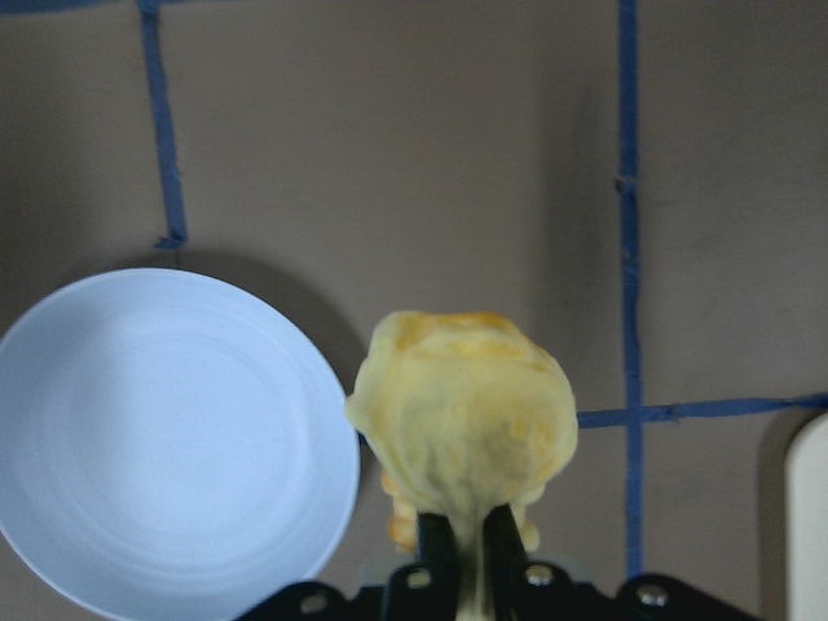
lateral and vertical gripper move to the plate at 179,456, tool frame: 143 mm left, 37 mm down
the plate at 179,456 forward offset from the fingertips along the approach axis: 166 mm
